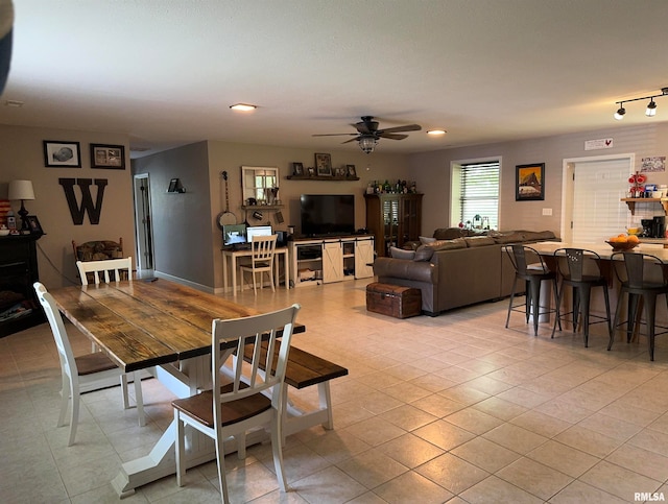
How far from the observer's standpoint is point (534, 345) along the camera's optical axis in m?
4.45

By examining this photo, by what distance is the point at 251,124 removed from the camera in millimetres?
5898

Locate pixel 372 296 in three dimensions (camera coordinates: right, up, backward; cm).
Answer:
(48, -56, -593)

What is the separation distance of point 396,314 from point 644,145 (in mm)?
4317

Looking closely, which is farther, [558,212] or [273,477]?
[558,212]

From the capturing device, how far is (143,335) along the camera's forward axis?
7.95 feet

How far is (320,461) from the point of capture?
2576 millimetres

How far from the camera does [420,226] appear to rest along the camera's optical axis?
32.0 ft

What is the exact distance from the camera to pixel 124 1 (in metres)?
2.36

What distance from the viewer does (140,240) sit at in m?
10.1

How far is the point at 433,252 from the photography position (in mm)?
5527

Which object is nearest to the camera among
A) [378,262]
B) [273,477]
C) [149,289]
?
[273,477]

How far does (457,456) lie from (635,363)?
7.46ft

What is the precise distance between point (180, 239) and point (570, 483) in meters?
7.37

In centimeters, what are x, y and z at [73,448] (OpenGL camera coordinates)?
(-151, -114, -274)

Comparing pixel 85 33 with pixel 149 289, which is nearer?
pixel 85 33

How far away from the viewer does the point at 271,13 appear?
2514 millimetres

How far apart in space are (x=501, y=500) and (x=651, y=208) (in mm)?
5995

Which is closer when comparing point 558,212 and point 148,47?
point 148,47

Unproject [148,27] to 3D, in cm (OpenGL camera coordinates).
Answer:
(-105, 127, -269)

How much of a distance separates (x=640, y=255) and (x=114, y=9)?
13.6 ft

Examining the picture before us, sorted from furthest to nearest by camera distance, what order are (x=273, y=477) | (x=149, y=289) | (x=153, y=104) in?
(x=153, y=104) → (x=149, y=289) → (x=273, y=477)

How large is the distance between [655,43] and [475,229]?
5.87 metres
